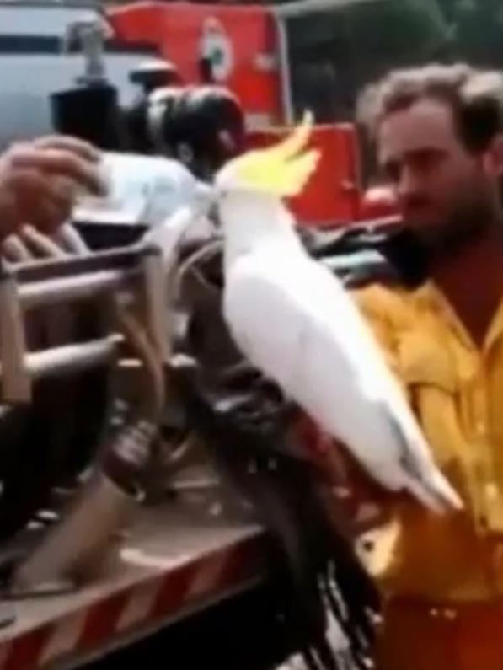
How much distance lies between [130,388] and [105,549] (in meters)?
0.25

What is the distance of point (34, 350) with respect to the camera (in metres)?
2.86

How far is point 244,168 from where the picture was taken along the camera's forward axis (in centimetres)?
286

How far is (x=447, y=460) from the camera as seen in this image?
294 centimetres

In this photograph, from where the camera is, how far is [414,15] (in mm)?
9430

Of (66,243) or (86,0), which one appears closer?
(66,243)

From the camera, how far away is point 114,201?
146 inches

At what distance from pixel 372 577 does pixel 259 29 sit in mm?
5533

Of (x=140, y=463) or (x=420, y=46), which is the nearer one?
(x=140, y=463)

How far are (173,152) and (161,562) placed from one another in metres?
1.98

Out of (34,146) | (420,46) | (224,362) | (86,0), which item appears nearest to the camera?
(34,146)

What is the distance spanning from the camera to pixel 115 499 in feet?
9.61

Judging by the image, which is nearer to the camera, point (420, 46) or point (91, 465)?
point (91, 465)

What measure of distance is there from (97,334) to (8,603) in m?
0.40

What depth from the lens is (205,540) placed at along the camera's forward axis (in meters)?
3.10

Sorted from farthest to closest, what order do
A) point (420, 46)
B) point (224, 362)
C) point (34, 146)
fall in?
point (420, 46) → point (224, 362) → point (34, 146)

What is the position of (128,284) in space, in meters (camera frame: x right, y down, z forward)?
(-0.17, -0.07, 2.96)

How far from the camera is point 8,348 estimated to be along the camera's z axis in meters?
2.66

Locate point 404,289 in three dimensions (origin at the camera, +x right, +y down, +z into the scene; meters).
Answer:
(0.22, -0.06, 3.07)

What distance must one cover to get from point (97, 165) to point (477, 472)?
669 mm

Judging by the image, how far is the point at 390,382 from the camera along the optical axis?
284cm

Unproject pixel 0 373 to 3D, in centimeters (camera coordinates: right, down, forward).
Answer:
(-31, 5, 265)

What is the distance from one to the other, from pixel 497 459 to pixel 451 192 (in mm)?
372
